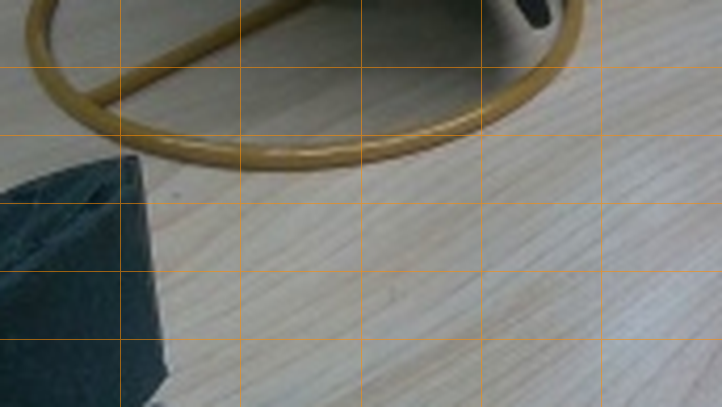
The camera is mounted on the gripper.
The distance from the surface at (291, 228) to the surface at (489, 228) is 1.7 in.
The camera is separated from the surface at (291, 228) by 8.1 in.
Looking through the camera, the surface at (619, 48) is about 9.9 in away.
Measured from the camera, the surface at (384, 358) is 7.0 in away.
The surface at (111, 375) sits 3.5 in from the camera.
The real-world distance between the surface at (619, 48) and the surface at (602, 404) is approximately 4.8 in.
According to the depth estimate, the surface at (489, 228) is 7.9 in from the camera.
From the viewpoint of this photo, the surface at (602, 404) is 6.5 in away.
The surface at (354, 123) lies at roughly 9.1 in from the camera.
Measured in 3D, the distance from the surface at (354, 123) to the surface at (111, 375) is 5.9 in.
